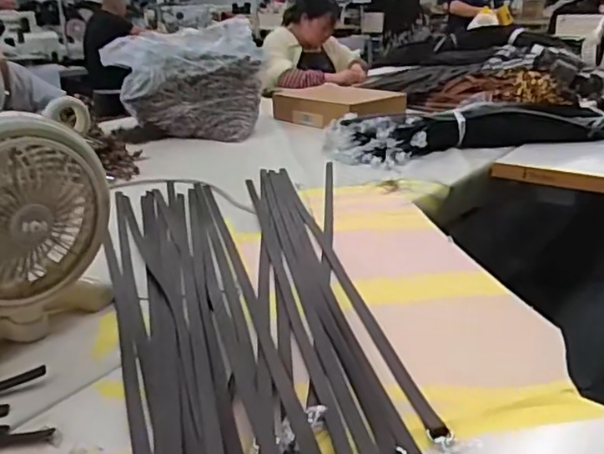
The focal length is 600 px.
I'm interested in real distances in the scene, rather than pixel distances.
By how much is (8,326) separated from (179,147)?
1017mm

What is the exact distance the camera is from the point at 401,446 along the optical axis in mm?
508

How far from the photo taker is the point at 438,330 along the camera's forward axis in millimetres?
694

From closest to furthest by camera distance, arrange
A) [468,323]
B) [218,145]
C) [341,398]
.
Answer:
[341,398] → [468,323] → [218,145]

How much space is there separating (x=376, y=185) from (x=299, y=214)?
0.743ft

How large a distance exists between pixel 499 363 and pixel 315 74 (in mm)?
2200

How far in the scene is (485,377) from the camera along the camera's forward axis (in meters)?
0.614

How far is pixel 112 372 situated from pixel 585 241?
212.9 centimetres

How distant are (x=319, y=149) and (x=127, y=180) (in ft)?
1.584

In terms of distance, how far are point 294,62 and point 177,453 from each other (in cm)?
250.9

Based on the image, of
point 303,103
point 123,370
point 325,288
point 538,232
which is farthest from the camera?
point 538,232

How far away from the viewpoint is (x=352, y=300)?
758 millimetres

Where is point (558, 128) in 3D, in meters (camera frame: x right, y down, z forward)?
(0.658, -0.251, 1.534)

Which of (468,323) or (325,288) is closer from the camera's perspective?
(468,323)

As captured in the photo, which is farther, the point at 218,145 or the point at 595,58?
the point at 595,58

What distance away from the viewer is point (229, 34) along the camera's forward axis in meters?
1.905

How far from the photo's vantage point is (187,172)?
1.432 m

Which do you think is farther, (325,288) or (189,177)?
(189,177)

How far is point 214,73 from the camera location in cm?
171.8

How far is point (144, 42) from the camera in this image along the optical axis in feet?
6.019

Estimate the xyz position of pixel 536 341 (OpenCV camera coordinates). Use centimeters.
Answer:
(26.3, 12.9, 67.2)

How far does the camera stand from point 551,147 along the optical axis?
1.551 meters

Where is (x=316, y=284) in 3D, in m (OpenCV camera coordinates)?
(0.020, 0.077, 0.802)
